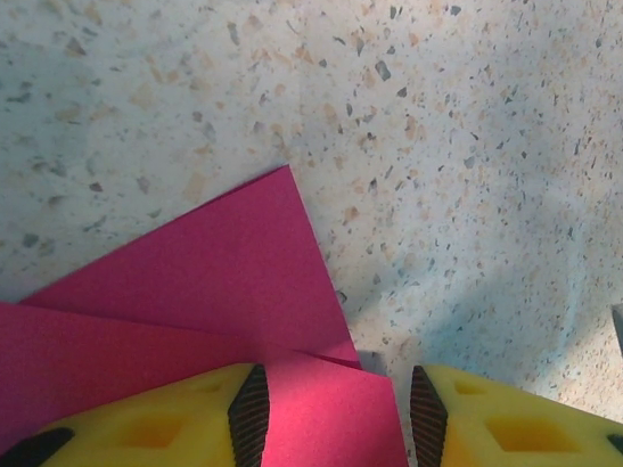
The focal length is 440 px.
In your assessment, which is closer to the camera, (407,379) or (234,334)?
(234,334)

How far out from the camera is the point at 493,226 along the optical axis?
13.4cm

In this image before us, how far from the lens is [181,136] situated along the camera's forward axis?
0.248ft

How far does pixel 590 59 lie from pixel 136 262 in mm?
159

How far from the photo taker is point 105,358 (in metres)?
0.073

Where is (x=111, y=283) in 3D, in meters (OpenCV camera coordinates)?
(-0.032, 0.008, 0.073)

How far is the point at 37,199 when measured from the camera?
6.6 cm

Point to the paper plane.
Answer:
(195, 279)

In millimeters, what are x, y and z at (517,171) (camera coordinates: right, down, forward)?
(65, -19, 135)

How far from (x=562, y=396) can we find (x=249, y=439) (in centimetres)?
16.5

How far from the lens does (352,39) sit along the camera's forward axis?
0.091m

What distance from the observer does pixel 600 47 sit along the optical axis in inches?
5.87

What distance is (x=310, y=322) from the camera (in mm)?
98

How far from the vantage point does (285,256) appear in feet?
0.297

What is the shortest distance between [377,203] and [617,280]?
0.164 m

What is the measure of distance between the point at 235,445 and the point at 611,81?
0.176 meters

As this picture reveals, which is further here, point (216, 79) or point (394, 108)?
point (394, 108)

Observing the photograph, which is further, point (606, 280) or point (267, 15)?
point (606, 280)

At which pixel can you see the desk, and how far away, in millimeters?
(480,120), 120 millimeters
